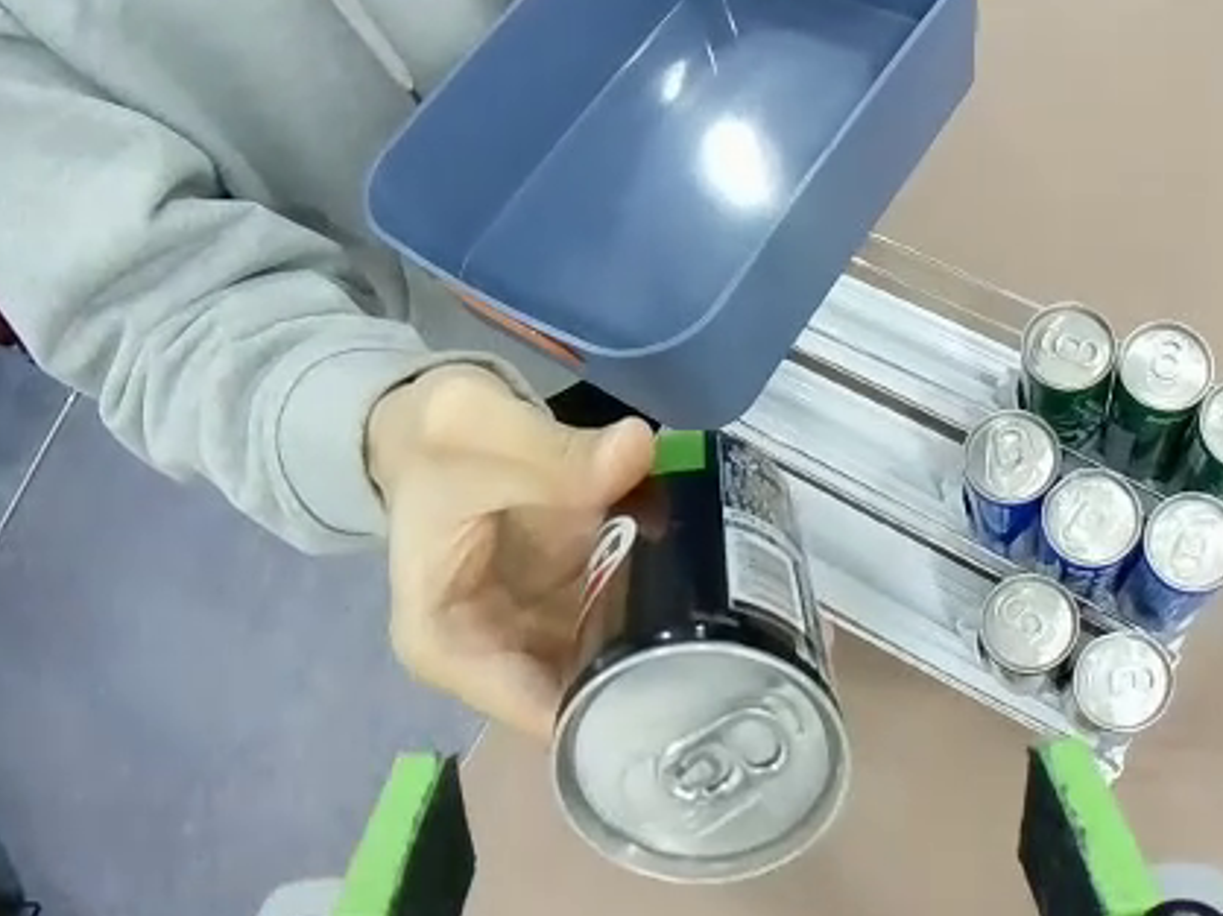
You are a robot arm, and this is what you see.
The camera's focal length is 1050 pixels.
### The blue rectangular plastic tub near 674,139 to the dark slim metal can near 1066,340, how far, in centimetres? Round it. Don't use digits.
twenty-four centimetres

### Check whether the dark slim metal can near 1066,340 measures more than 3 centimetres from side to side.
yes

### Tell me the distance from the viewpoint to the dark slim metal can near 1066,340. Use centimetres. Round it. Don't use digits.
fifty-five centimetres

